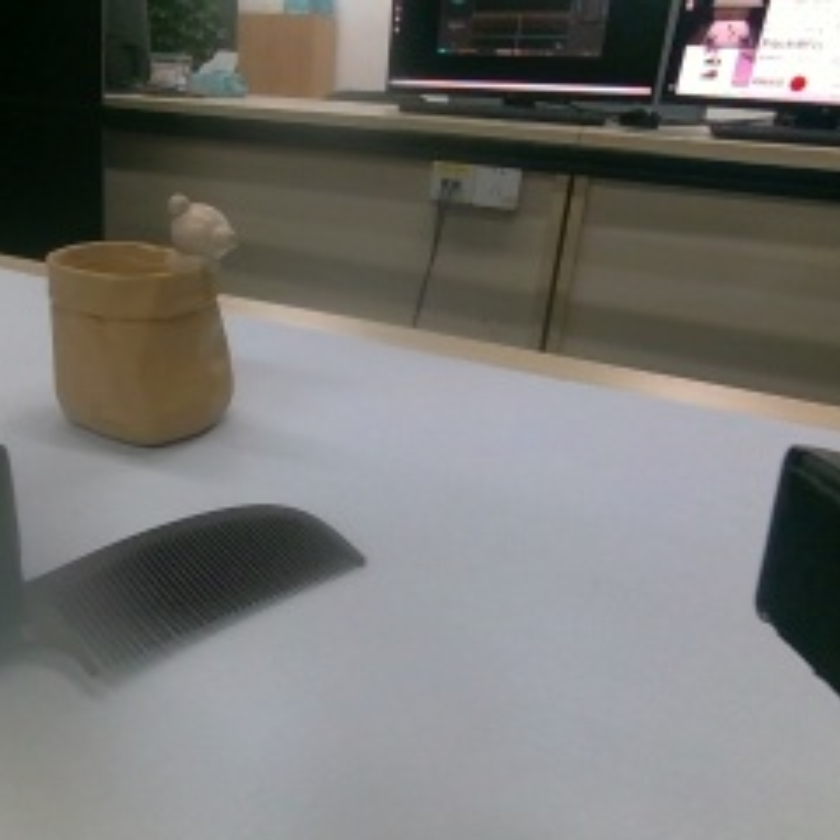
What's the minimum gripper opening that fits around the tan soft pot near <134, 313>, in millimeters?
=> 79 millimeters
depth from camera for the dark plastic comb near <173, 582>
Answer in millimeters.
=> 247 millimeters
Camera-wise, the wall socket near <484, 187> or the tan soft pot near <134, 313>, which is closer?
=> The tan soft pot
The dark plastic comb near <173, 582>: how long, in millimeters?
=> 104 millimeters
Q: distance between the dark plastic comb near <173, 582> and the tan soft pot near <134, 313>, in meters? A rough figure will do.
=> 0.13 meters
